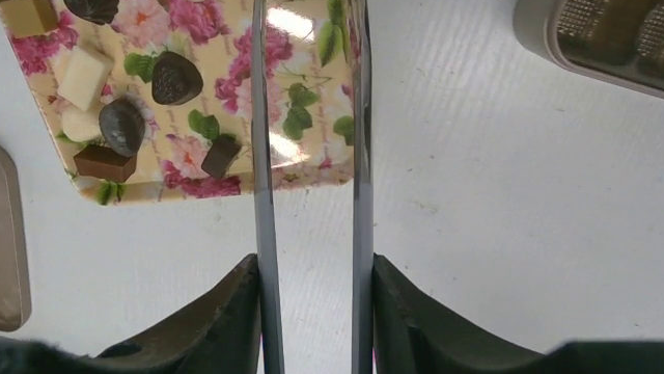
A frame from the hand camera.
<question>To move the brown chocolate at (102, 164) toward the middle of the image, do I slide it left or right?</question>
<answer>Right</answer>
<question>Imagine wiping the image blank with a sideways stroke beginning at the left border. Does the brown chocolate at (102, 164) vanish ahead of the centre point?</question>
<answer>Yes</answer>
